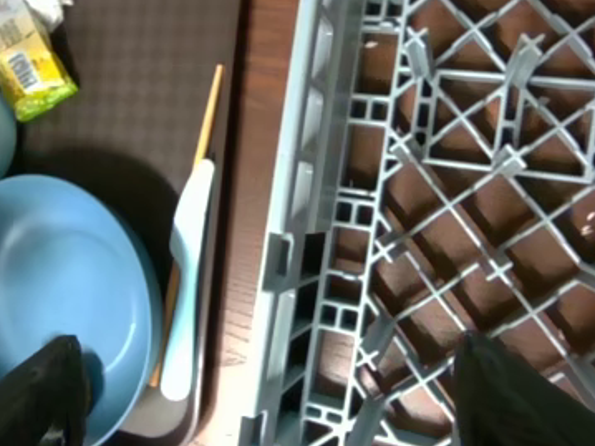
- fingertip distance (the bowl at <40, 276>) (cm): 38.8
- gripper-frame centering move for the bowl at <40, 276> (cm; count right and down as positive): [-18.9, 17.7]
